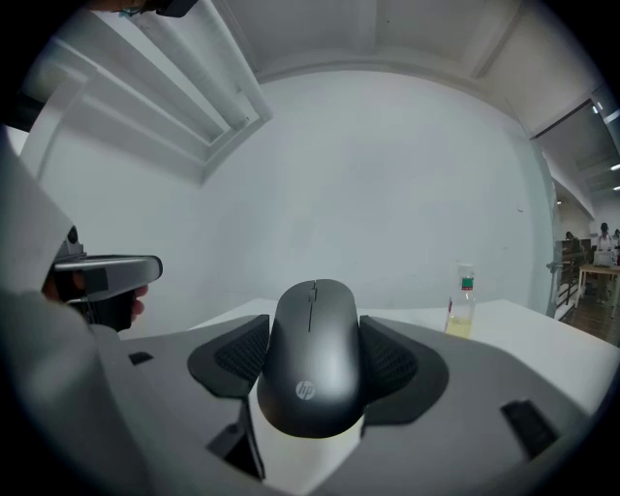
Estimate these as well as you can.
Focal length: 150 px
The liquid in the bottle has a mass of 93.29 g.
Report the depth value at the computer mouse at [313, 373].
=> 2in
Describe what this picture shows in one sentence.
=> A wide-angle view shows a gripper with a dark computer mouse between its jaws above a white table, with a small clear bottle on the table, a plain white wall behind and another room visible at the right.
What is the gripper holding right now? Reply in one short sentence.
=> The gripper is holding a dark grey HP computer mouse.
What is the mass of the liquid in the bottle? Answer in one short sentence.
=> The liquid in the bottle has a mass of 93.29 g.
dist the surface at [184, 236] to the computer mouse at [313, 373]?
=> 41in
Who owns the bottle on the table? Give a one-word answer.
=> Unknown
Work out how far the surface at [265, 135] is from the camera's viewpoint.
=> 29in
Is the surface at [189, 211] more distant from the camera than 10in?
=> yes
